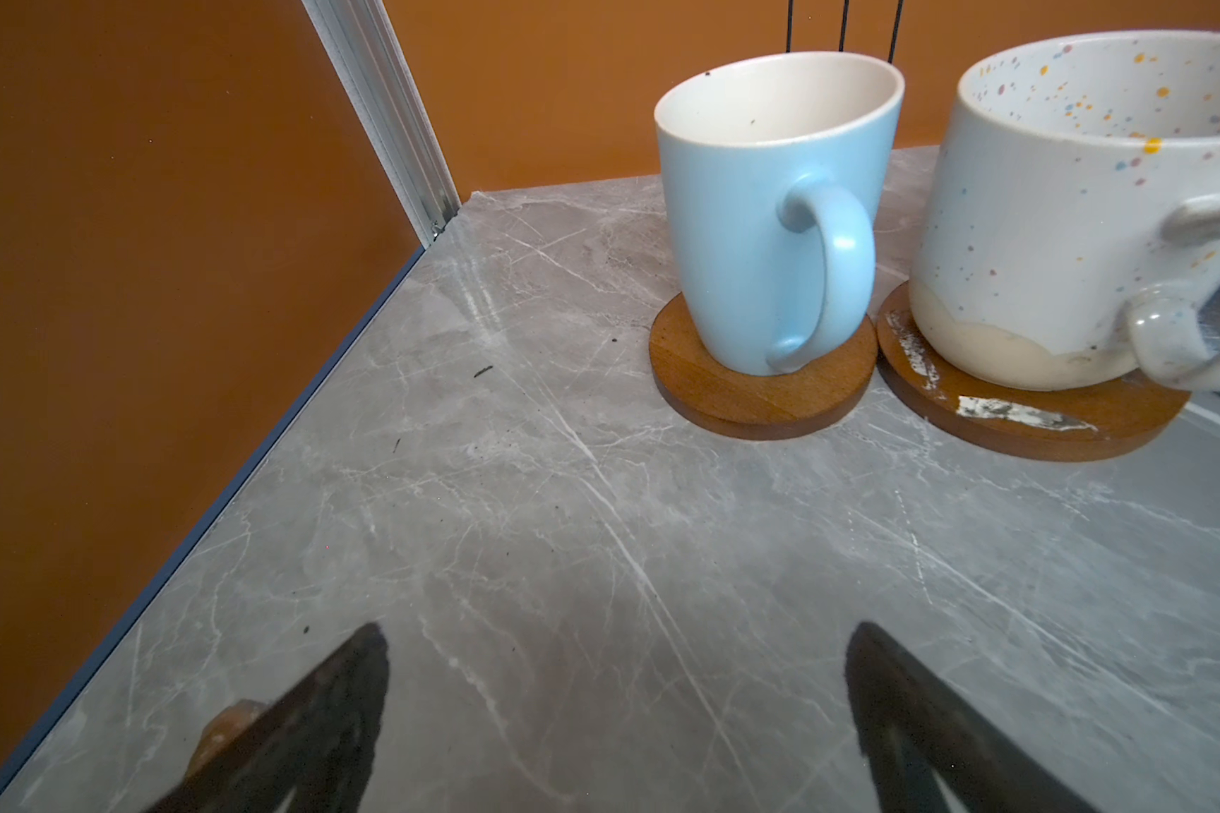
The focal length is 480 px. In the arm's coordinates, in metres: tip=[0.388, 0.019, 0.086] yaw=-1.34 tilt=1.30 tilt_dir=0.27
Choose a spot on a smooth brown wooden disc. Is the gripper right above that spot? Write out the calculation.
Smooth brown wooden disc: at (757, 406)
Where the gripper would land: (653, 751)
Error right in the image ≈ 0.055 m
Error up in the image ≈ 0.111 m
Image right, in the arm's axes = (cos(yaw), sin(yaw)) = (cos(-1.34), sin(-1.34)) = (0.229, -0.973)
Image up, in the arm's axes = (-sin(yaw), cos(yaw)) = (0.973, 0.229)
Move = error right × image right + error up × image up = 0.055 × (0.229, -0.973) + 0.111 × (0.973, 0.229) = (0.121, -0.028) m
Goal = tip + move = (0.388, 0.019) + (0.121, -0.028) = (0.509, -0.009) m
Length of the move = √(0.121² + (-0.028)²) = 0.124 m
Lined up (within 0.02 m)? 0.124 ≥ 0.02, so no
